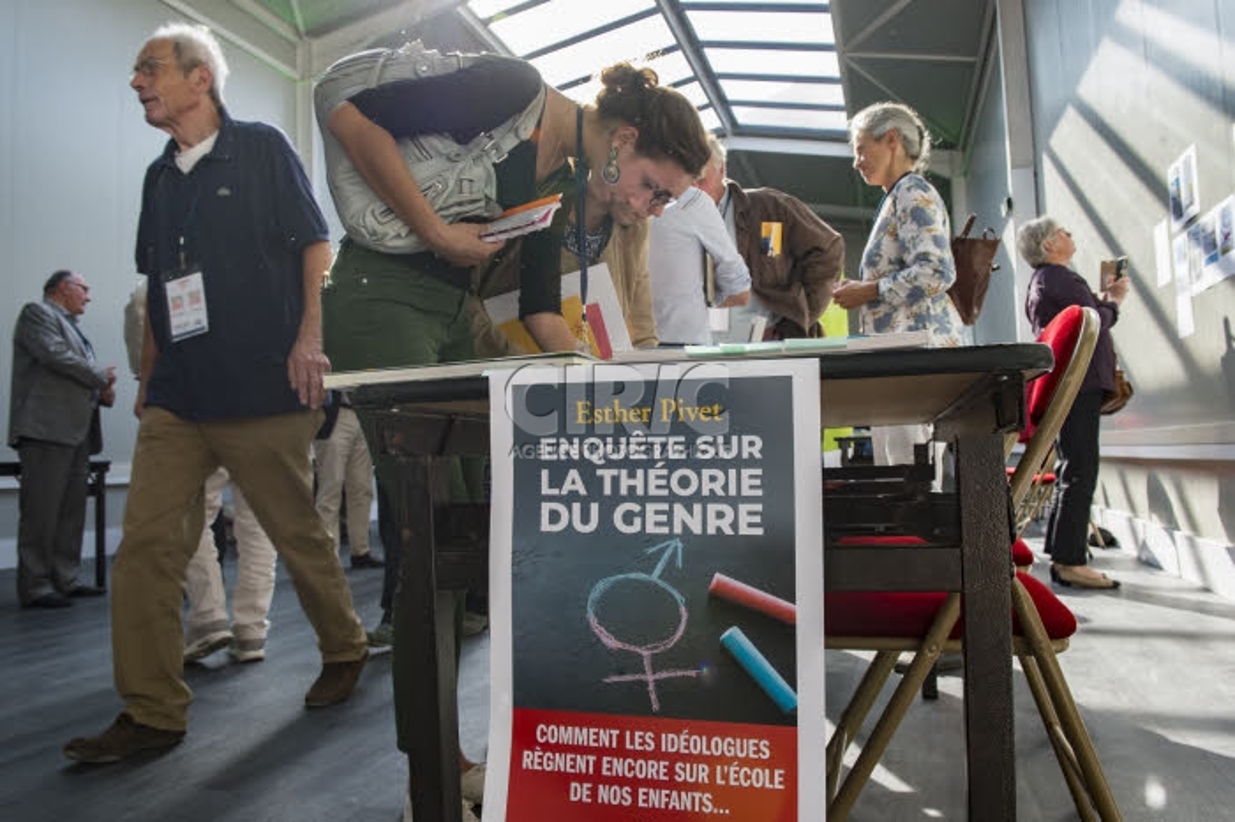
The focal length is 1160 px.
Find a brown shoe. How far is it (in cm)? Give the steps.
Position in the image: (122, 741)
Edge pixels: (64, 750), (184, 732)
Size in the image = sqrt((184 - 64)^2 + (750 - 732)^2) = 121 px
Physical size ≈ 28.5 cm
Distance from the camera = focal length * physical size / size in the image = 1160 * 28.5 / 121 = 273.2 cm
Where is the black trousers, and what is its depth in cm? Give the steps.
Position in the image: (1075, 480)
Edge pixels: (1064, 563), (1087, 392)
Size in the image = sqrt((1087 - 1064)^2 + (563 - 392)^2) = 173 px
Physical size ≈ 70.4 cm
Distance from the camera = focal length * physical size / size in the image = 1160 * 70.4 / 173 = 472.0 cm
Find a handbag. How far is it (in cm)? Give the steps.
Position in the image: (973, 270)
Edge pixels: (965, 323), (976, 216)
Size in the image = sqrt((976 - 965)^2 + (323 - 216)^2) = 108 px
Physical size ≈ 37.2 cm
Distance from the camera = focal length * physical size / size in the image = 1160 * 37.2 / 108 = 399.6 cm
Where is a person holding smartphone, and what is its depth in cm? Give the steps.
Position in the image: (1087, 401)
Edge pixels: (1055, 221), (1084, 584)
Size in the image = sqrt((1084 - 1055)^2 + (584 - 221)^2) = 364 px
Physical size ≈ 151.0 cm
Distance from the camera = focal length * physical size / size in the image = 1160 * 151.0 / 364 = 481.2 cm
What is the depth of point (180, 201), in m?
2.95
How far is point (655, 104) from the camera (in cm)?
246.6
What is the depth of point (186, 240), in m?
2.93
